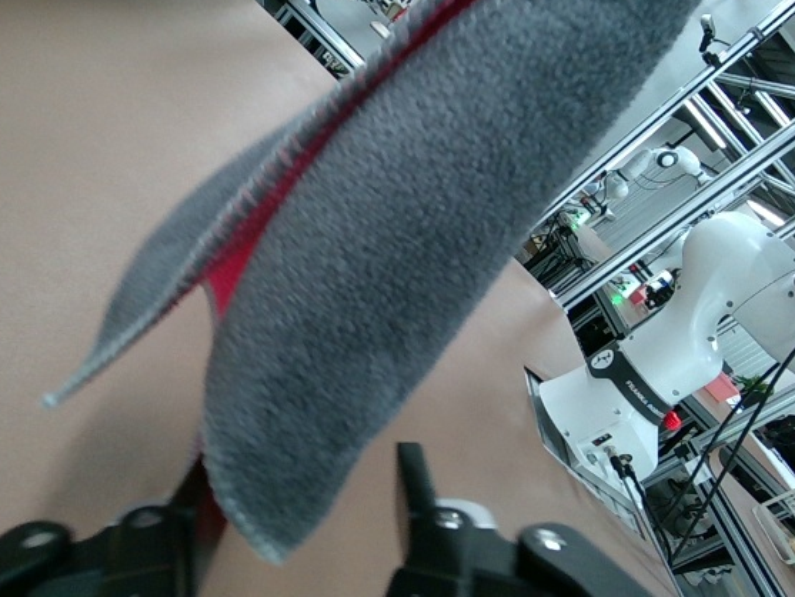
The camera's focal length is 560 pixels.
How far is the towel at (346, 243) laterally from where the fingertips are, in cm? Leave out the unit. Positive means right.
1.0
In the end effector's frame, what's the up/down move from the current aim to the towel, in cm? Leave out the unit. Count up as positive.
7.0
